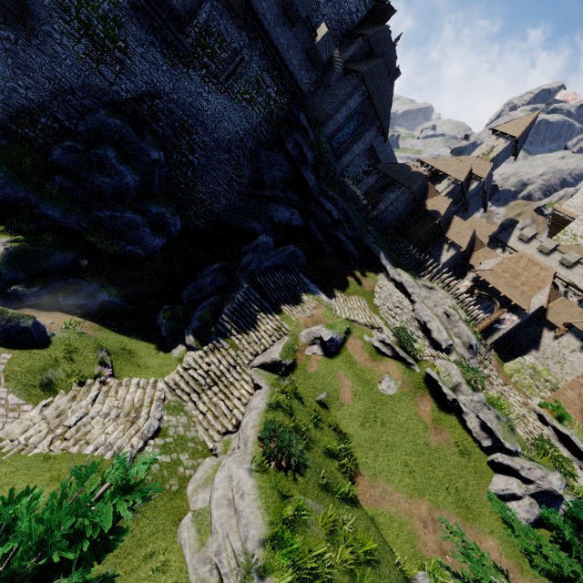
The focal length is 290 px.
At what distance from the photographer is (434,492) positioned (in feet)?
42.8

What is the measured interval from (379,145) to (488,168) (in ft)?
49.6

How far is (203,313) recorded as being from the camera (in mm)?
16484

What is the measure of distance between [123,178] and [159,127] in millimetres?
4852

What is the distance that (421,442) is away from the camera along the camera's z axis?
580 inches

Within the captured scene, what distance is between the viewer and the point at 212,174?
2320cm

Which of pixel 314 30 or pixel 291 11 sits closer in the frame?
pixel 291 11

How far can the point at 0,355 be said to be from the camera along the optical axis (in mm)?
10594

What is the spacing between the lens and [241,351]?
634 inches

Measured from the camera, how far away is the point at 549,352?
25.2m

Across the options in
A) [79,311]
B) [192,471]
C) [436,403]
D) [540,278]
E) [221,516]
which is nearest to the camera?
[221,516]

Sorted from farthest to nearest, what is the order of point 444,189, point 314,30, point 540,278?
point 444,189
point 540,278
point 314,30

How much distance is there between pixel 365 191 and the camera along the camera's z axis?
113 ft

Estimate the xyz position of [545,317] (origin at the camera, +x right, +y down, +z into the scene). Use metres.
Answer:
(24.45, 2.50, 28.09)

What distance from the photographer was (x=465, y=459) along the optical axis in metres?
14.6

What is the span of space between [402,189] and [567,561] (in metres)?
32.0

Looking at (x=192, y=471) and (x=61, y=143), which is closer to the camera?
(x=192, y=471)

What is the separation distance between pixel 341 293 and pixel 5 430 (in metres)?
21.6

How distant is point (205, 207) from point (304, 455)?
66.8 ft

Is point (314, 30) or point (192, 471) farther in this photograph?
point (314, 30)

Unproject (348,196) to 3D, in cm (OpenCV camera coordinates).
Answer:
(576, -962, 2947)

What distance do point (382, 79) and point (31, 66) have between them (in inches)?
985

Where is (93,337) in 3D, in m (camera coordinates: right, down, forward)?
(-9.24, 2.15, 13.60)
